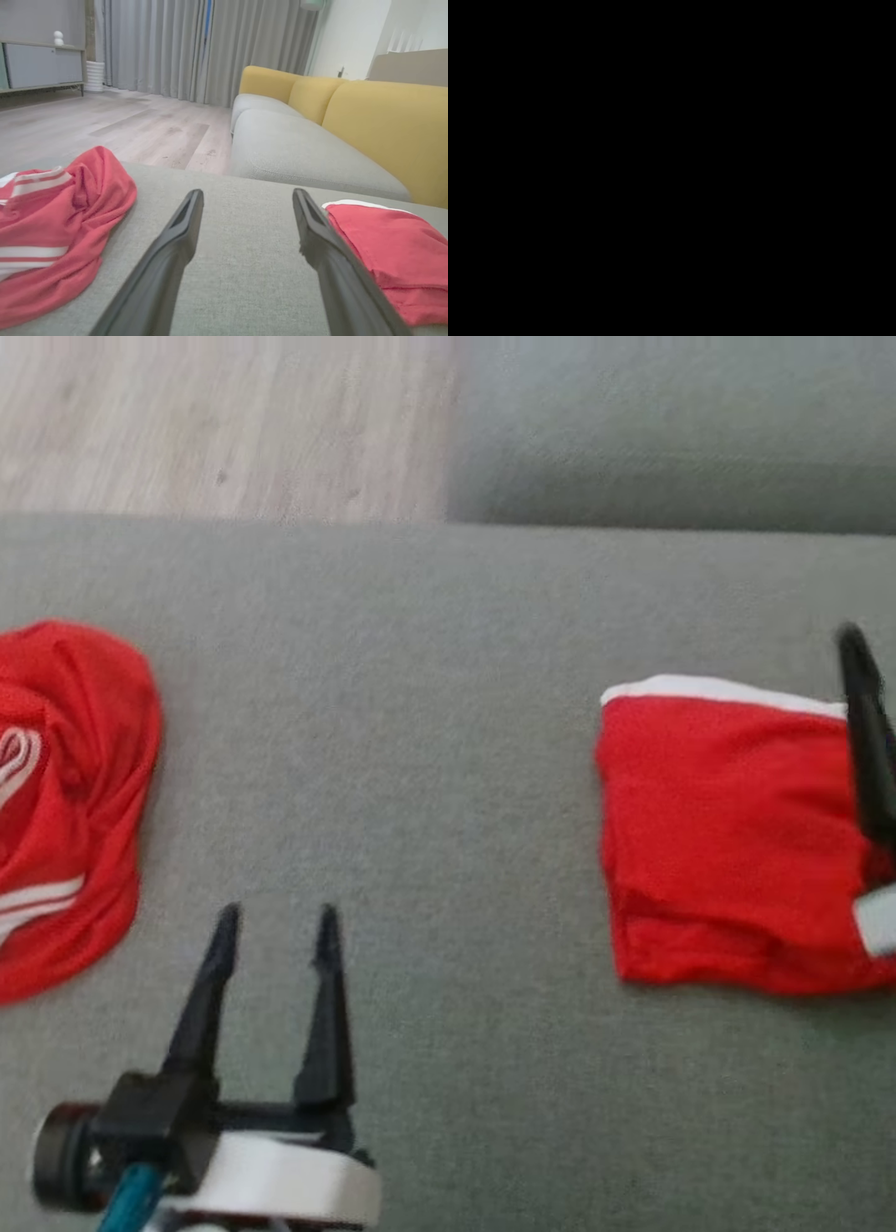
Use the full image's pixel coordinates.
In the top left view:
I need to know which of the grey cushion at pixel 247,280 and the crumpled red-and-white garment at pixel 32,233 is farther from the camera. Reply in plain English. The more distant is the grey cushion.
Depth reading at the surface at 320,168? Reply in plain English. Roughly 67.2 centimetres.
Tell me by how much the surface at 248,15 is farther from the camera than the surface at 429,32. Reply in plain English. Close to 186.5 centimetres.
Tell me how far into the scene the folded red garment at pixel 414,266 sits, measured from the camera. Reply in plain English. 21.8 centimetres, roughly.
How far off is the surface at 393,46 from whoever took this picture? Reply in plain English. I'd say 156.9 centimetres.
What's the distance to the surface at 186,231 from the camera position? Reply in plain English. About 8.0 centimetres from the camera.
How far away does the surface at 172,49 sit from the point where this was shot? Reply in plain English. About 347.8 centimetres from the camera.
